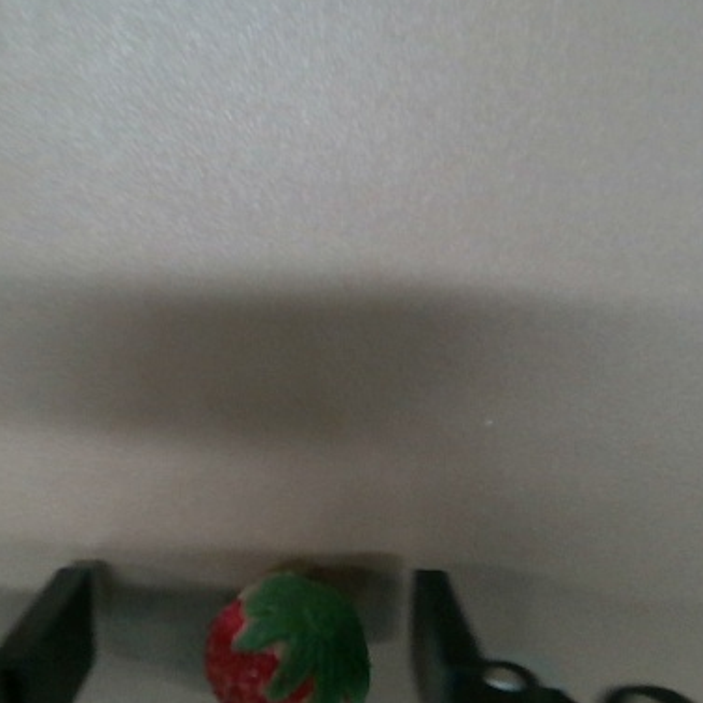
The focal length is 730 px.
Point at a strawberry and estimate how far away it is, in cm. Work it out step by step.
Position in the image: (288, 655)
Edge pixels: (215, 694), (358, 623)
Size in the image = √((358 − 215)² + (694 − 623)²) = 160 px
Actual size ≈ 3.0 cm
Depth = focal length × actual size ÷ size in the image = 730 × 3.0 ÷ 160 = 13.7 cm
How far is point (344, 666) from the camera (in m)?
0.13
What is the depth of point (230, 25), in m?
0.14
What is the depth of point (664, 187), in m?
0.14
